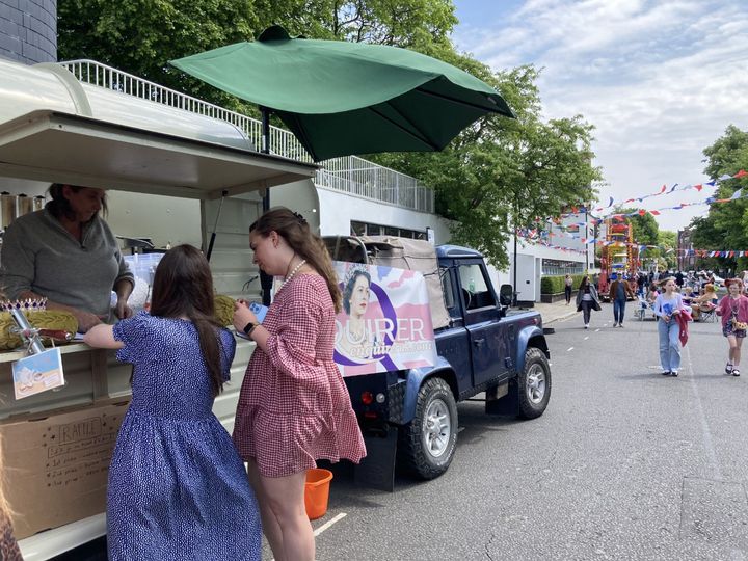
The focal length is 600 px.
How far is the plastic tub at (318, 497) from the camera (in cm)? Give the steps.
Edge pixels: (321, 468), (312, 520)
Actual span: about 34.9 cm
Span in the image = sqrt((321 - 312)^2 + (520 - 468)^2) = 53 px
Depth = focal length * actual span / span in the image = 600 * 34.9 / 53 = 395.1 cm
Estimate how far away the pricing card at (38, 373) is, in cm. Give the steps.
Edge pixels: (12, 380), (62, 364)
Actual span: about 20.0 cm
Span in the image = sqrt((62 - 12)^2 + (380 - 364)^2) = 52 px
Depth = focal length * actual span / span in the image = 600 * 20.0 / 52 = 230.8 cm
